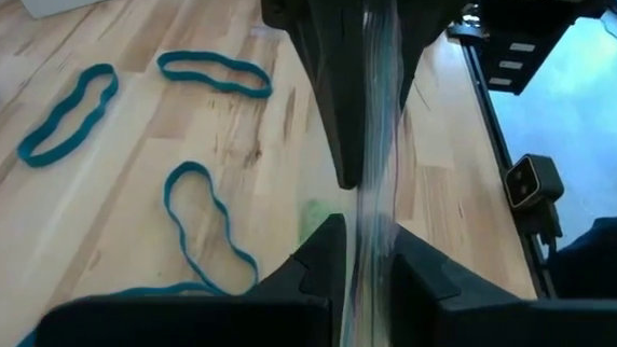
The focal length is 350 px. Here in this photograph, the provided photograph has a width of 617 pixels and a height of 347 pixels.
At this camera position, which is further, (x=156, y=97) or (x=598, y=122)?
(x=598, y=122)

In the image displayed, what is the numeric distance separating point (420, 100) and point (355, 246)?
0.40 meters

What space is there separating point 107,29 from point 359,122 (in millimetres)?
555

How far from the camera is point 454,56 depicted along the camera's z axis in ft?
1.73

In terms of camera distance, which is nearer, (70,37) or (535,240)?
(535,240)

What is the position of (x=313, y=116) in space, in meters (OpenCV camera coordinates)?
(0.006, -0.070, 0.434)

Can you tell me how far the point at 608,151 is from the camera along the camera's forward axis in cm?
145.0

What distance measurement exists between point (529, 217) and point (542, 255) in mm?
39

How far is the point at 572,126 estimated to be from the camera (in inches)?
60.36

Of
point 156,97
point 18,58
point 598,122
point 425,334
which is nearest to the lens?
point 425,334

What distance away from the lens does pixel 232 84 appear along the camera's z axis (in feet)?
1.48

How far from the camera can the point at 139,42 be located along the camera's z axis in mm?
506

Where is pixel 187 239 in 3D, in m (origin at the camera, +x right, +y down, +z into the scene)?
(-0.113, 0.062, 0.329)

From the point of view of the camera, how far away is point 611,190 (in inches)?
52.04

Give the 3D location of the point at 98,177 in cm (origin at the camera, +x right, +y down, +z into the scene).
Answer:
(-21.6, 0.4, 36.5)

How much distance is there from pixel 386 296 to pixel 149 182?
0.33 m

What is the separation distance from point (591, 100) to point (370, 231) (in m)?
2.10

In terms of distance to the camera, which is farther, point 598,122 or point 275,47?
point 598,122

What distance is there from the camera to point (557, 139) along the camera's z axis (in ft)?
4.84

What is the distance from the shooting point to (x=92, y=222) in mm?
334

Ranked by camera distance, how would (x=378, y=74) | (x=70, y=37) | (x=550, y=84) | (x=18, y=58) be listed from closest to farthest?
(x=378, y=74) < (x=18, y=58) < (x=70, y=37) < (x=550, y=84)

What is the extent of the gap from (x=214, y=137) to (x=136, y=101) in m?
0.12

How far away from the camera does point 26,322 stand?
28.0cm
